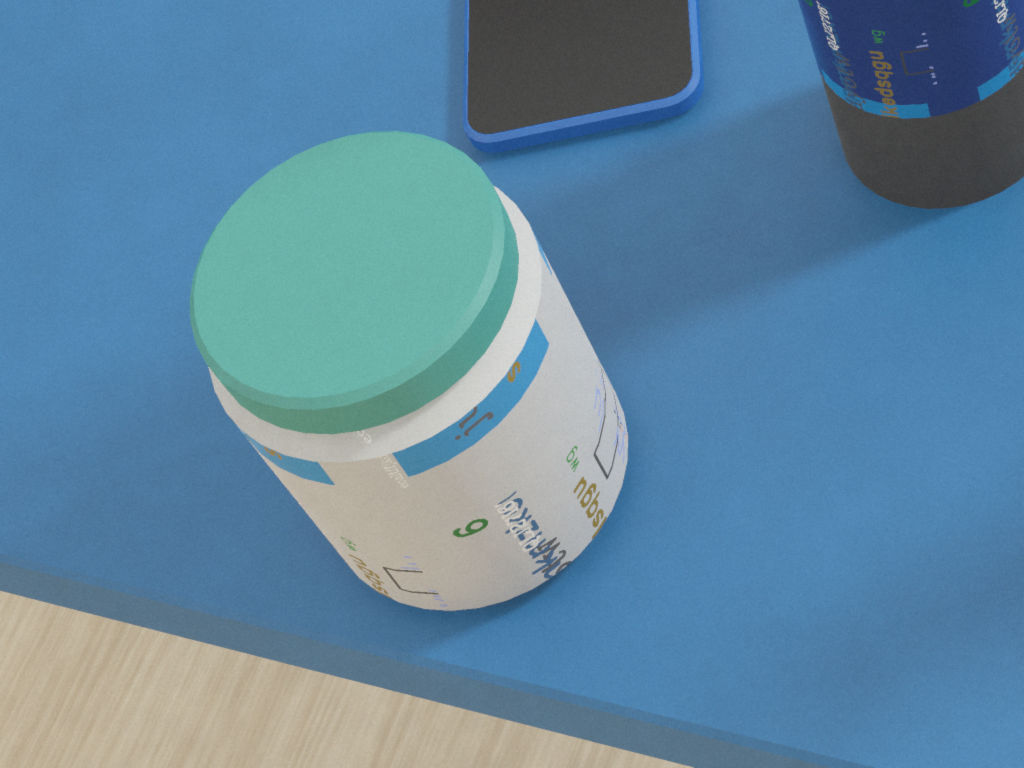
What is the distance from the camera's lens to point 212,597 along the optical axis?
595 millimetres

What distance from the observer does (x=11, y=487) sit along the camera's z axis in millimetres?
638

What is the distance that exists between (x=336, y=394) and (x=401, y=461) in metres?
0.026

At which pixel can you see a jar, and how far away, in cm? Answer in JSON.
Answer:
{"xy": [411, 369], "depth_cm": 48.3}

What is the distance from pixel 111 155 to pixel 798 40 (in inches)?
8.89

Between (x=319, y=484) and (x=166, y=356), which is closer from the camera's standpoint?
(x=319, y=484)

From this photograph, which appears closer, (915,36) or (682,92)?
(915,36)

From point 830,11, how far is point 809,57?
98 mm

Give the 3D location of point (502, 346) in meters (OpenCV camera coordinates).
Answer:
(-0.002, -0.009, 0.499)

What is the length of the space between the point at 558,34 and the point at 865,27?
145 mm

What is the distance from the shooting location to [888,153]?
575mm

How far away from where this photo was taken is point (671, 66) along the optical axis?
635 millimetres

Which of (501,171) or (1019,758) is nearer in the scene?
(1019,758)

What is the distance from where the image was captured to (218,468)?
618 millimetres

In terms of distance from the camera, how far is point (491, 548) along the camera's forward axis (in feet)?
1.763

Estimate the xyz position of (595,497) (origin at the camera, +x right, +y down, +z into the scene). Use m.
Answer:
(0.021, 0.029, 0.553)

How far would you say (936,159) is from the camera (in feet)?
1.872

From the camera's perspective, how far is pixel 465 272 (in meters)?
0.492
